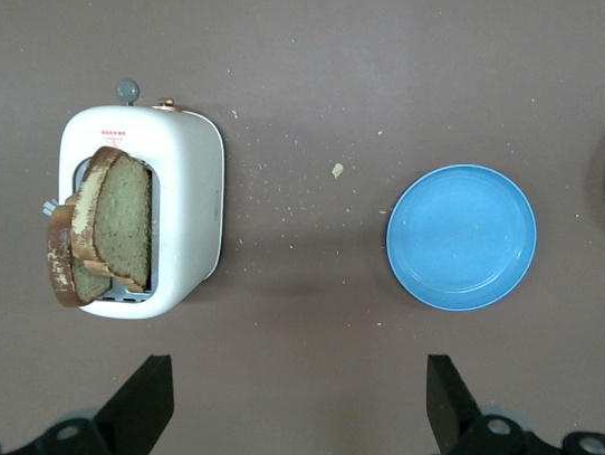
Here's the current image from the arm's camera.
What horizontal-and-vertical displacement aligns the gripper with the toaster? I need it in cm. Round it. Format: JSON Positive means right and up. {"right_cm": -15, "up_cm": 10}
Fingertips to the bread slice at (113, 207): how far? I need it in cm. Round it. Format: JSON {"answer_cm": 29}
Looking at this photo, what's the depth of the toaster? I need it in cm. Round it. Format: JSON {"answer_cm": 44}
